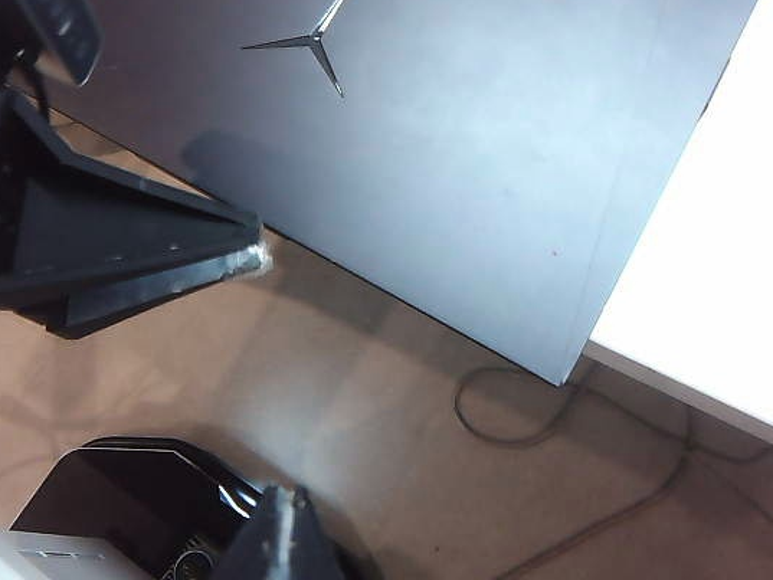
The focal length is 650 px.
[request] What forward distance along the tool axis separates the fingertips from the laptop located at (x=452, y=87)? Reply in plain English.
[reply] For the fingertips to be even with the laptop located at (x=452, y=87), the arm must advance 0.246 m.
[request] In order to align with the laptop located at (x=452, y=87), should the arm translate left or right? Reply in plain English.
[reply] The side of the gripper that the laptop located at (x=452, y=87) is on is the right.
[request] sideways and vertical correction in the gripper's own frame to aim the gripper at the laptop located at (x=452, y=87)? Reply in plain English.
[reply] To center the laptop located at (x=452, y=87) on the tool axis, the gripper moves 0.057 m to the right and 0.024 m down.
